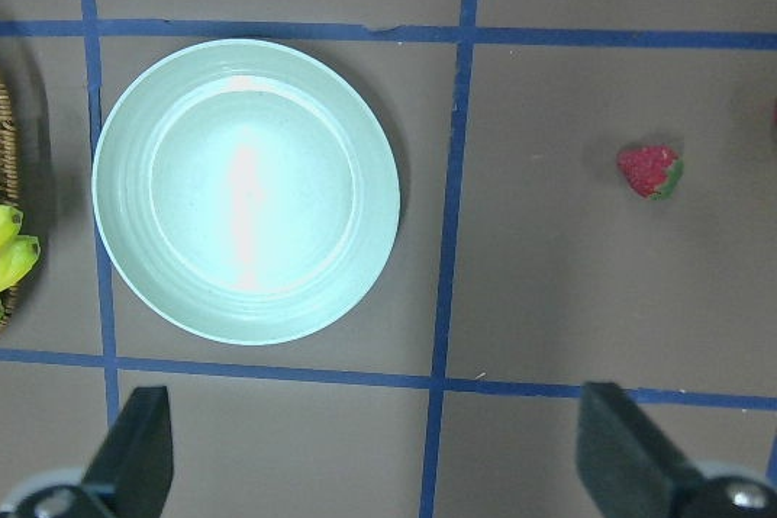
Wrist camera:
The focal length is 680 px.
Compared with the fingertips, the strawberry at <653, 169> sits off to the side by 17.7 cm to the right.
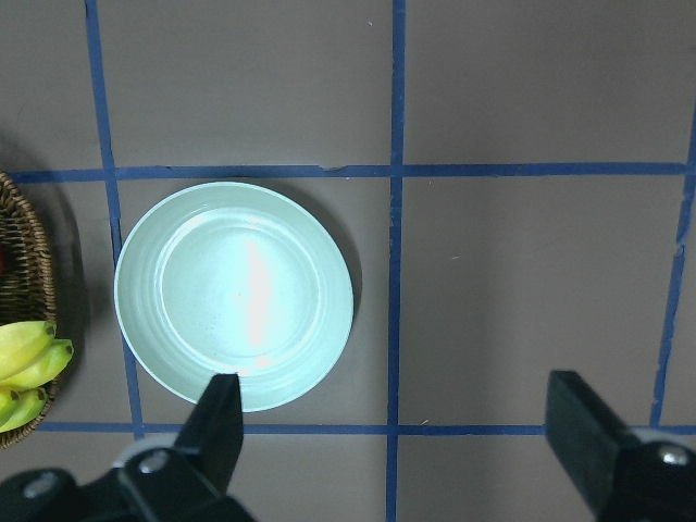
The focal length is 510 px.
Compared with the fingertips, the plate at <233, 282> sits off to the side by 12.3 cm to the left.
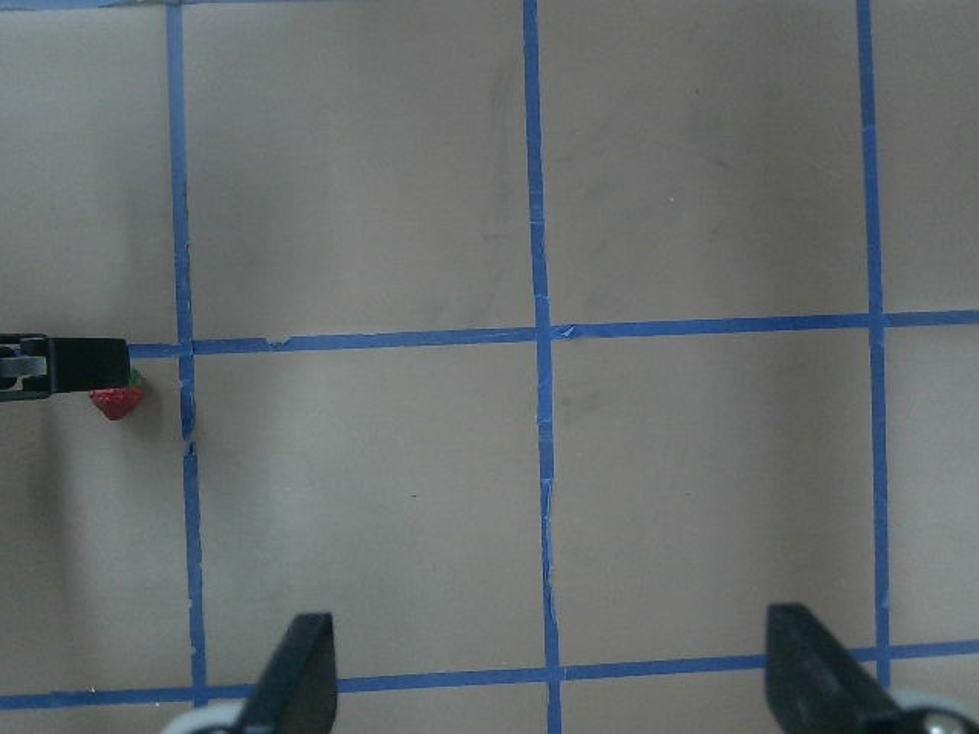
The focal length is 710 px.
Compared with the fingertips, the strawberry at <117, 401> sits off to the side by 25.8 cm to the left.
